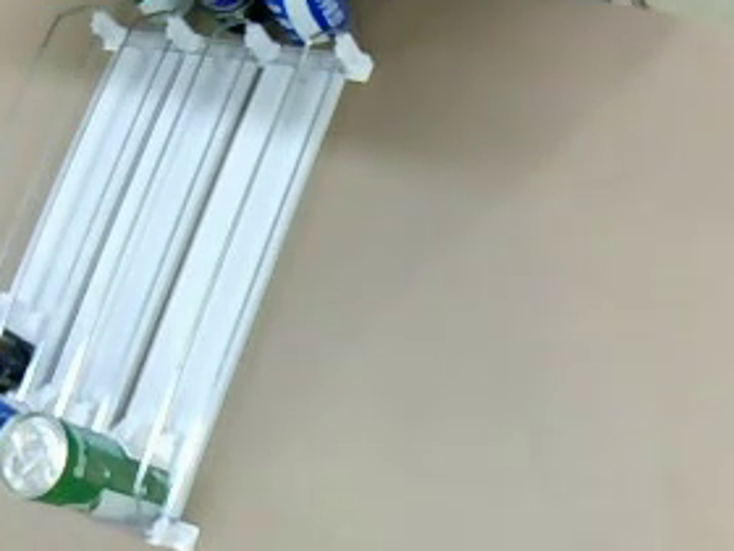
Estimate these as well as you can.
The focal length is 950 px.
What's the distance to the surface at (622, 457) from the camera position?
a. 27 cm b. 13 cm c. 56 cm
c. 56 cm

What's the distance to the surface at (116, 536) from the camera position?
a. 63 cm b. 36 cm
a. 63 cm

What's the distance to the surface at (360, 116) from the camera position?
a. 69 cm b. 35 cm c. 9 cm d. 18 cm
a. 69 cm

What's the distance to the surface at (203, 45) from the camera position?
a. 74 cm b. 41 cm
a. 74 cm

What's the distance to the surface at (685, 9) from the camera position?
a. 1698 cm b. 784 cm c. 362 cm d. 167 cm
d. 167 cm

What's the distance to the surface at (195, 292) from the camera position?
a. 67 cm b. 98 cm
a. 67 cm

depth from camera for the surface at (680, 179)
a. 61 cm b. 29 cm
a. 61 cm

